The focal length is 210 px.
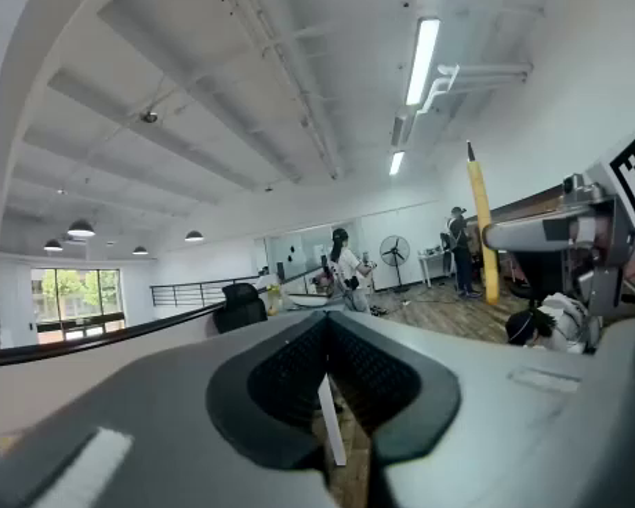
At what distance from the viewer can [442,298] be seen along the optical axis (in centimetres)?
375.5

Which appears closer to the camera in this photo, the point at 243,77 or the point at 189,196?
the point at 243,77

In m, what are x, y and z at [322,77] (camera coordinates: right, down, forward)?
(0.032, -2.348, 2.183)

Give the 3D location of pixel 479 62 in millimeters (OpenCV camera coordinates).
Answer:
(2197, -2483, 1577)

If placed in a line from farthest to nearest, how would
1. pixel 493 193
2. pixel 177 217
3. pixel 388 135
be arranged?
pixel 177 217 > pixel 388 135 > pixel 493 193

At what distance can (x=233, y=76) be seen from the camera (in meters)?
2.033

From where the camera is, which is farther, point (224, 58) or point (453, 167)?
point (453, 167)

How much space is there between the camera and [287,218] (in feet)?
20.246

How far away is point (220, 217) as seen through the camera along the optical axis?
6508 mm

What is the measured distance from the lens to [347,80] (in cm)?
225.0

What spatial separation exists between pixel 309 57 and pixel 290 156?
2.830m

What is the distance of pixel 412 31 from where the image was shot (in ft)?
4.506

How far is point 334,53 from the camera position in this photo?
176.3 cm

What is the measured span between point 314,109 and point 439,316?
12.419ft

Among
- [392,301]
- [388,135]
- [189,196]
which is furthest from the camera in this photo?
[189,196]

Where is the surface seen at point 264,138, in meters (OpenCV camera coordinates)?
(-1.095, -2.251, 3.670)

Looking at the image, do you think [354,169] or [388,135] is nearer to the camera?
[388,135]

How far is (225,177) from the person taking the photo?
16.012 feet

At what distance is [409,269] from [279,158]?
4.467m

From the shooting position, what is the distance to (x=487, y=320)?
90.06 inches

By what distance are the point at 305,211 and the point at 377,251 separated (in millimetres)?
2379

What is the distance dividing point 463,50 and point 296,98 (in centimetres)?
231.3

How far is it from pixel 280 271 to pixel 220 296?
2.030m
